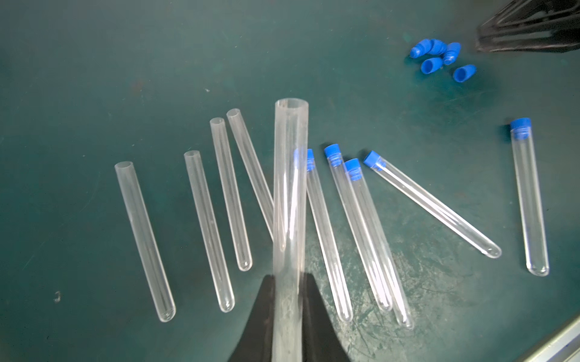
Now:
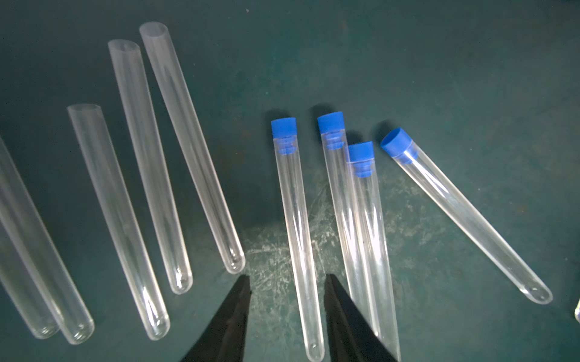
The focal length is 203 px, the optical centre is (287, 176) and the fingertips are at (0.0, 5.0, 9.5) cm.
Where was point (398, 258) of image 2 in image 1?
[391, 235]
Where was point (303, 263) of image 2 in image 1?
[328, 244]
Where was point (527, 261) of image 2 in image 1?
[478, 229]
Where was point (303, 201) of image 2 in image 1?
[323, 201]
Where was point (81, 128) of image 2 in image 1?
[189, 165]
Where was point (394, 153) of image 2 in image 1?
[371, 164]
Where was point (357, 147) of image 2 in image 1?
[349, 162]
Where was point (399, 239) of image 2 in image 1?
[388, 221]
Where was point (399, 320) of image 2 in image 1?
[403, 285]
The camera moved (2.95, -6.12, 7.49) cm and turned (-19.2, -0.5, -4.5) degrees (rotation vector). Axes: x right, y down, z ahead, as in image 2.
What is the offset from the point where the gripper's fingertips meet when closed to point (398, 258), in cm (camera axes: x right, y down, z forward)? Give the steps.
In image 1: (391, 235)
Lens distortion: small
Corrected for the turn = (391, 235) rotated by (19.2, 0.5, 4.5) degrees = (386, 173)
Disparity in y = 173 - 258 = -85 px
Pixels from centre = 173 - 176 = -3 px
Depth = (focal length * move down - pixels from centre * move ahead) / disparity = (203 * (-6.12) - (-3) * 7.49) / (-85) = (-1242.36 - (-22.47)) / (-85) = -1219.89 / (-85) = 14.4 cm
Right of the camera ≈ 7.9 cm
Down from the camera ≈ 5.5 cm
From the fingertips = (right, down, depth) - fingertips = (7.9, 5.5, 14.4) - (0.0, 5.0, 9.5) = (7.9, 0.5, 4.9) cm
Would closing now pinch that exact spot? no
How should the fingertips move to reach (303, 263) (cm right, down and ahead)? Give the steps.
In image 1: (328, 244)
Lens distortion: small
Corrected for the turn = (328, 244) rotated by (19.2, 0.5, 4.5) degrees = (325, 177)
Disparity in y = 177 - 263 = -86 px
Pixels from centre = 177 - 176 = 1 px
Depth = (focal length * move down - pixels from centre * move ahead) / disparity = (203 * (-6.12) - 1 * 7.49) / (-86) = (-1242.36 - 7.49) / (-86) = -1249.85 / (-86) = 14.5 cm
Right of the camera ≈ 1.2 cm
Down from the camera ≈ 5.8 cm
From the fingertips = (right, down, depth) - fingertips = (1.2, 5.8, 14.5) - (0.0, 5.0, 9.5) = (1.2, 0.8, 5.0) cm
Would closing now pinch that exact spot? no
